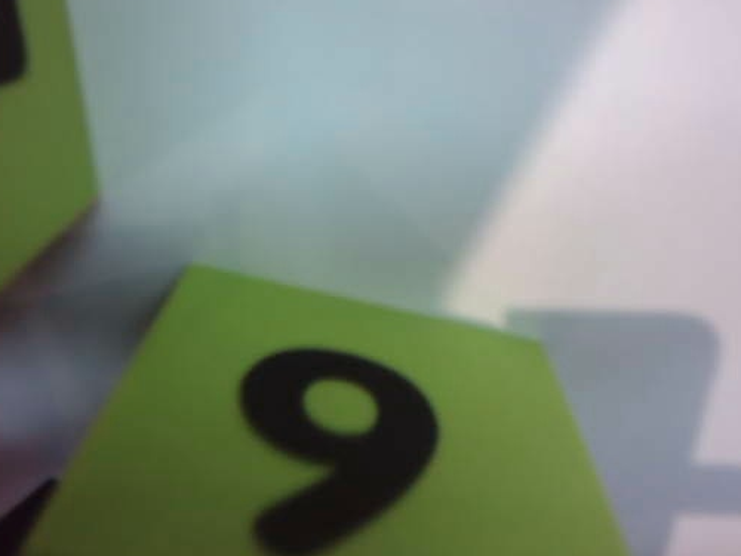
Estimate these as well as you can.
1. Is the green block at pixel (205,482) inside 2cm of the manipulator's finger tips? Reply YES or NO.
NO.
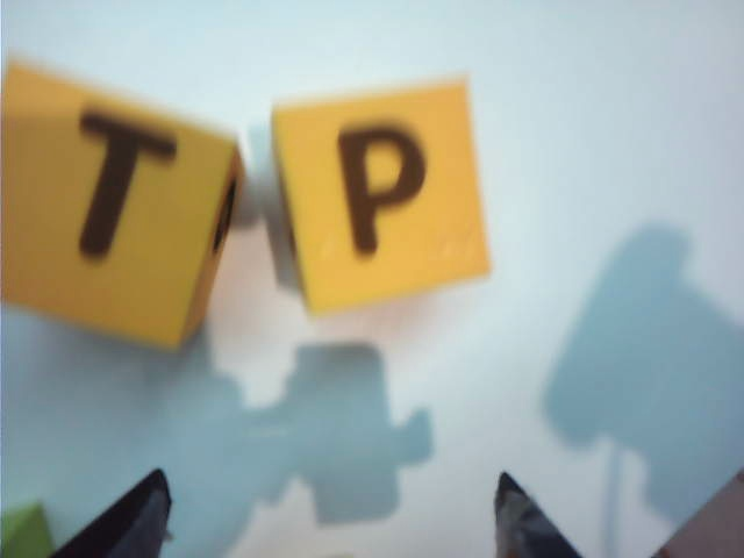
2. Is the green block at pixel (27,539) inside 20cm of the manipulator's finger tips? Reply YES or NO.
YES.
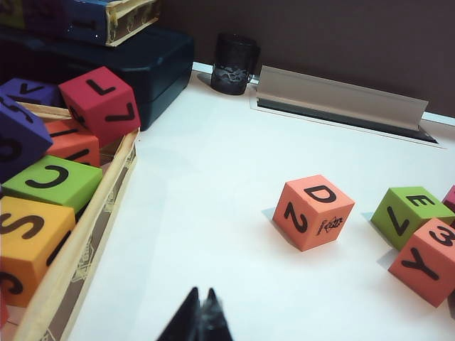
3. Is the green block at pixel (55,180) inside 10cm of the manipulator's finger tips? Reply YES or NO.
NO.
